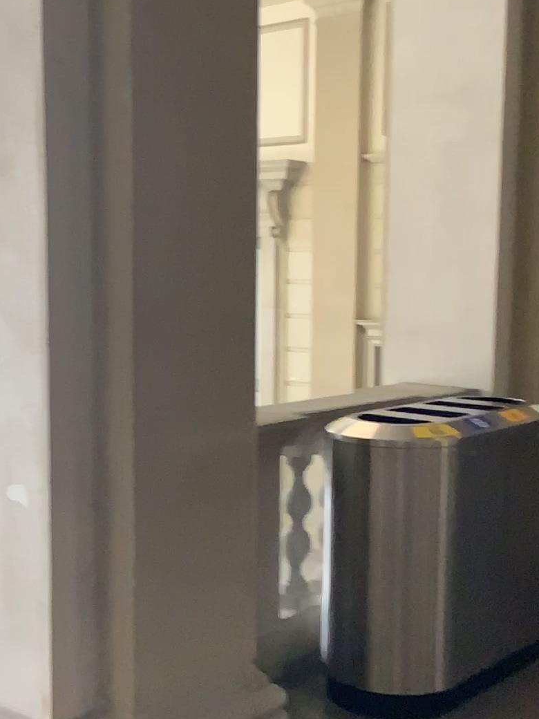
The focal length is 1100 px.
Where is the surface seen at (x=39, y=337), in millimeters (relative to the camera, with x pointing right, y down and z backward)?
(-628, -61, -2969)

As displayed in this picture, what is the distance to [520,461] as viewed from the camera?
13.6 ft

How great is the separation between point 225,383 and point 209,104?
0.81 metres

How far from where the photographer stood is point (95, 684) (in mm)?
3168

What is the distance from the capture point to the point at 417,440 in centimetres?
371

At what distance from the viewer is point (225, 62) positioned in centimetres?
321

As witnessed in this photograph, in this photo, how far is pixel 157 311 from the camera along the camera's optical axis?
313 cm

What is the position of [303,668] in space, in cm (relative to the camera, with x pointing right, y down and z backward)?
(13, 121, -430)

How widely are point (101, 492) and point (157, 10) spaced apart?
1.36 meters

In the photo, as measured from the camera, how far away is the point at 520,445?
410cm

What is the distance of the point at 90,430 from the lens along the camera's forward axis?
3088 mm

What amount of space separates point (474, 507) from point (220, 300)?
131 centimetres

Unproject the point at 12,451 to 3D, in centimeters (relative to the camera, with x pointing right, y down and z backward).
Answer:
(-72, 26, -305)

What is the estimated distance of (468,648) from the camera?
13.1ft

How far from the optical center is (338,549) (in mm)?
4112
